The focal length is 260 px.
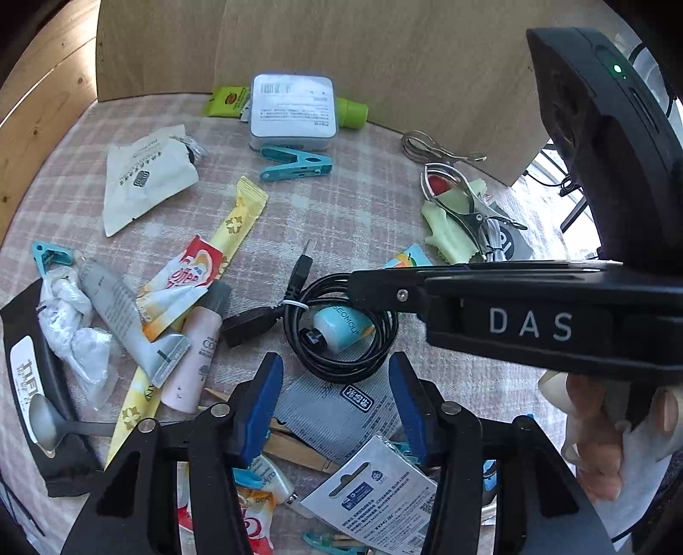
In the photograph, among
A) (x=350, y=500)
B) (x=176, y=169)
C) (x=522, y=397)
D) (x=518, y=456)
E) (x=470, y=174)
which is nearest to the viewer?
(x=518, y=456)

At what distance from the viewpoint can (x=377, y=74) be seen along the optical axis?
18.0 centimetres

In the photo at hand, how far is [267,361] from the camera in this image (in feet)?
0.351

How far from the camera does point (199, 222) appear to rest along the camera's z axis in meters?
0.149

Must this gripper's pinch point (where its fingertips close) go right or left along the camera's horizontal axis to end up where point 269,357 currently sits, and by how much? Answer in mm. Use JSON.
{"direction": "left", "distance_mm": 29}

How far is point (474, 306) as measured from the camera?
0.171 ft

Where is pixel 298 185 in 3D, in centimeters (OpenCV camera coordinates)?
(-2.8, -7.6, 17.8)

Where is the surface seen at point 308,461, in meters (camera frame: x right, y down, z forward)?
(-0.015, 0.089, 0.115)

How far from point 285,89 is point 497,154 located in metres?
0.243

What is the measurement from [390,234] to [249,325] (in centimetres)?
11.8

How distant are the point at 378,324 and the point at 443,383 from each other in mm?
75

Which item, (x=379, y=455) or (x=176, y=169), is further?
(x=176, y=169)

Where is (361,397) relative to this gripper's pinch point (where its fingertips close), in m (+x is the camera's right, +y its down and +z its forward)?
(0.013, 0.023, 0.002)

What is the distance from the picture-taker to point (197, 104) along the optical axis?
180 millimetres

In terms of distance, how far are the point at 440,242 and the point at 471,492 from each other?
170 millimetres

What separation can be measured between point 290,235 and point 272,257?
19 millimetres

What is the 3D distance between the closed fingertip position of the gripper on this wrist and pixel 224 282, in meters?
0.072

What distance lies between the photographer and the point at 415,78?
0.588 feet

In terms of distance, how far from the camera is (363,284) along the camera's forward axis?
0.384 feet

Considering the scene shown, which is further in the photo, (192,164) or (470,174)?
(470,174)

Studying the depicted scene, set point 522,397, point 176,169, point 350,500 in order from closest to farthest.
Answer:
point 350,500
point 176,169
point 522,397

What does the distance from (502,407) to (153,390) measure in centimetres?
24.4

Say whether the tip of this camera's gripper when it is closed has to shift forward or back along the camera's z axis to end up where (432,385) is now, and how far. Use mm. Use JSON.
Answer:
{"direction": "back", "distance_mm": 41}

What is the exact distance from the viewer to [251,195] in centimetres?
15.4

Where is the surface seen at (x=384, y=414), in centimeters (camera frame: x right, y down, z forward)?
(2.6, 6.8, 13.0)

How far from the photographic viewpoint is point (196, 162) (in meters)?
0.149

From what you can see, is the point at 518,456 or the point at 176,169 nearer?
the point at 518,456
